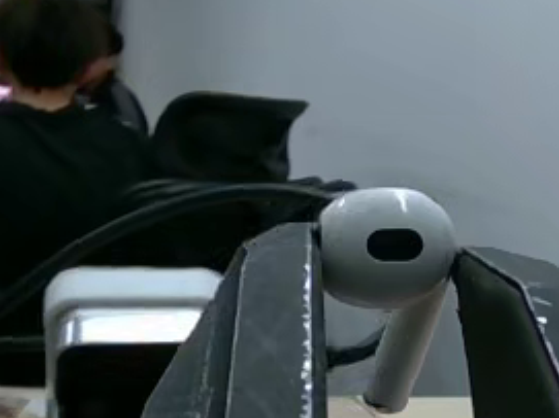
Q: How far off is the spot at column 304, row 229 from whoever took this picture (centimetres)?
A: Roughly 10 centimetres from the viewpoint.
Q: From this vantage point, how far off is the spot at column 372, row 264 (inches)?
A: Around 4 inches.
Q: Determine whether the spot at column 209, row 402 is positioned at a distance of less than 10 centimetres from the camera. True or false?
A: True.
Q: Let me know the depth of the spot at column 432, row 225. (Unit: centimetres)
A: 10 centimetres from the camera.
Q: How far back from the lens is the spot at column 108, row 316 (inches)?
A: About 8 inches from the camera.
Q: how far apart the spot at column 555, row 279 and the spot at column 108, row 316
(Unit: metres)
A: Approximately 0.14 metres.
